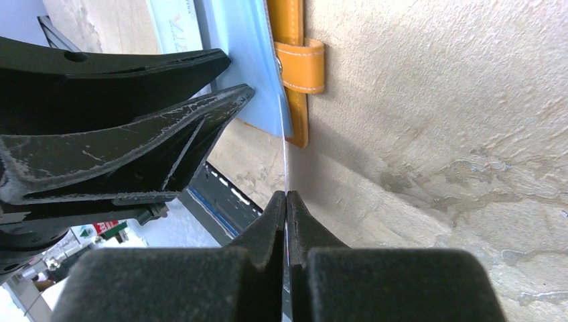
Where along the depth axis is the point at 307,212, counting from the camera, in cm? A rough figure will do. 11
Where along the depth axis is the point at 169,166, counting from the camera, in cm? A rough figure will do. 16
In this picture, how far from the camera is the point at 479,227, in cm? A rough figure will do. 12
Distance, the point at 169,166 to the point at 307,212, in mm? 93
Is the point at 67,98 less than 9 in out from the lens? yes
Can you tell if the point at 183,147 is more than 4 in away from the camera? yes
